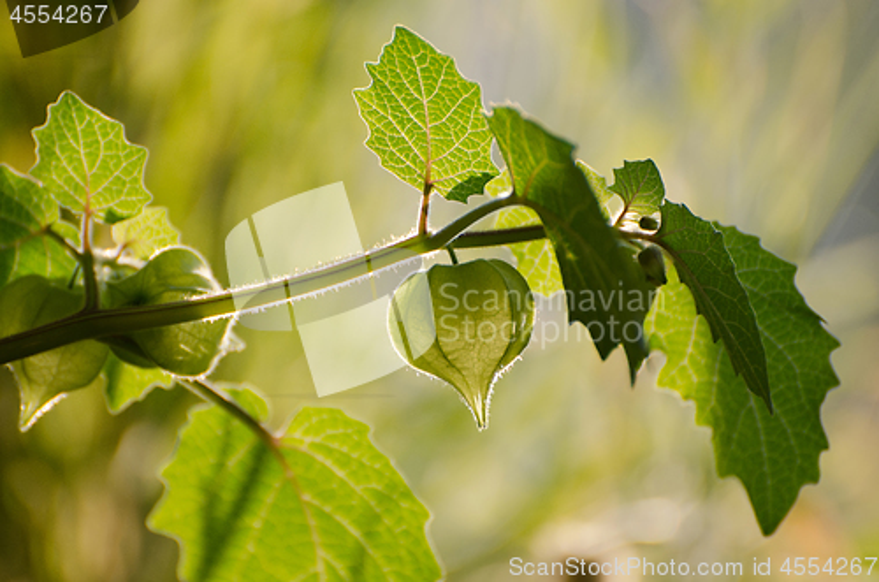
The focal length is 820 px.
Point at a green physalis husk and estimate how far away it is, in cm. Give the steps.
Position in the image: (463, 326)
Opposite edges: (431, 268), (487, 424)
Size in pixels = sqrt((487 - 431)^2 + (424 - 268)^2) = 166 px
Physical size: about 3.0 cm
Depth = focal length * physical size / size in pixels = 820 * 3.0 / 166 = 14.8 cm
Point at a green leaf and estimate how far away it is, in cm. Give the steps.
Position in the image: (726, 394)
Opposite edges: (719, 229), (783, 517)
Size in pixels = sqrt((783 - 719)^2 + (517 - 229)^2) = 295 px
Physical size: about 6.8 cm
Depth = focal length * physical size / size in pixels = 820 * 6.8 / 295 = 18.9 cm
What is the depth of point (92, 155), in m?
0.179
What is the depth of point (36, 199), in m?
0.185
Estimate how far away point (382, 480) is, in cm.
21.6
